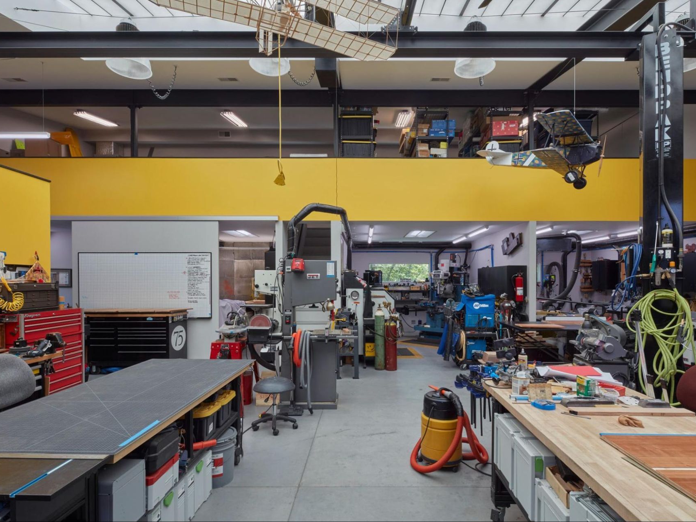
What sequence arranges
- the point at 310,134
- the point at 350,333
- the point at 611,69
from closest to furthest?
the point at 350,333, the point at 611,69, the point at 310,134

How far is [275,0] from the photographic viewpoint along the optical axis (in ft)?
10.2

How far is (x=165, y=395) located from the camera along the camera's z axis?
2320mm

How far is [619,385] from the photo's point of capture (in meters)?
2.41

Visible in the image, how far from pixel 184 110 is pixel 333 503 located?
27.1 ft

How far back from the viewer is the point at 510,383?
8.17ft

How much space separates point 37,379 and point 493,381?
4.05 metres

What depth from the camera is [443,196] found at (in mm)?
6120

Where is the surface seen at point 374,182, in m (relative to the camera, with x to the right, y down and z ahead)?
(0.45, -1.28, 6.13)

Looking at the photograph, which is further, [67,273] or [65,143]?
[67,273]

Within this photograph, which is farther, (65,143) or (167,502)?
(65,143)

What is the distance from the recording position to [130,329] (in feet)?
18.8

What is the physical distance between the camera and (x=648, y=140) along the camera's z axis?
3.18m

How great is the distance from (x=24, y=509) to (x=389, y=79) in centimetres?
653

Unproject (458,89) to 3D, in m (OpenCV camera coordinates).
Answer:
(1.99, -3.06, 6.63)

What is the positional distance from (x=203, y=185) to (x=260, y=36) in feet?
12.5

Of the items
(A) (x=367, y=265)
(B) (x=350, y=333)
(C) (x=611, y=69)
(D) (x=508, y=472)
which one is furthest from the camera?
(A) (x=367, y=265)

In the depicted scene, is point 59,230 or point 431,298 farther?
point 431,298

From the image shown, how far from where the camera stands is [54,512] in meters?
1.35

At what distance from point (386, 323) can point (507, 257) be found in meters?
2.90

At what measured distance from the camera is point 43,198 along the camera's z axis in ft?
16.0

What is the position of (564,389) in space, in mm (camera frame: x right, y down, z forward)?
(1398, 830, 2369)

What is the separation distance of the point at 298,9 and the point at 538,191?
4975 millimetres
